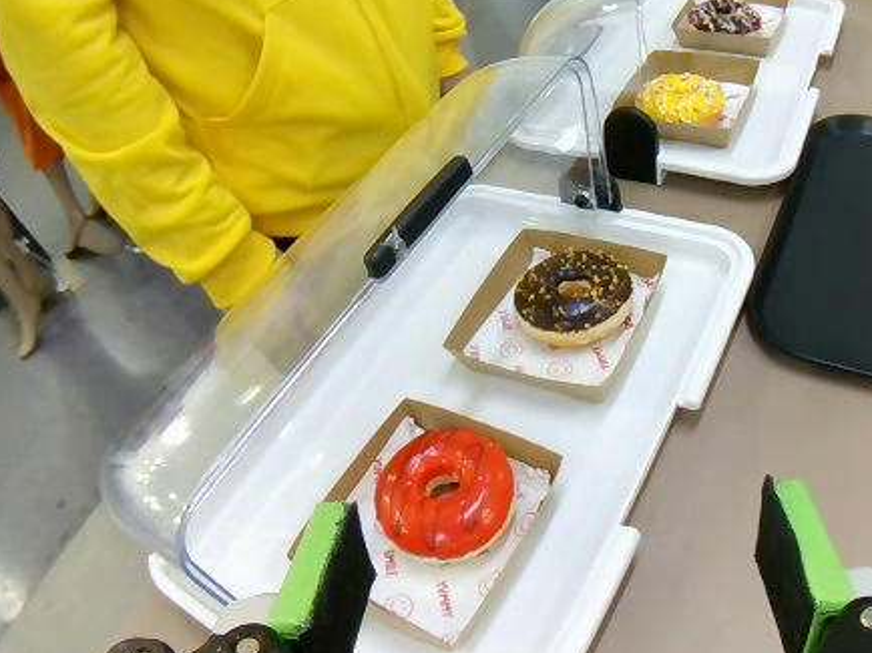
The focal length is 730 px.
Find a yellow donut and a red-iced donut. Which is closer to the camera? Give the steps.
Yellow donut: pixel (678, 97), depth ~ 72.7 cm
Red-iced donut: pixel (447, 489), depth ~ 47.0 cm
Compare the depths: 47.0 < 72.7
Closer to the camera: red-iced donut
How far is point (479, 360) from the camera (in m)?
0.543
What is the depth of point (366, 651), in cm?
40.9
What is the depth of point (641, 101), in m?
0.740
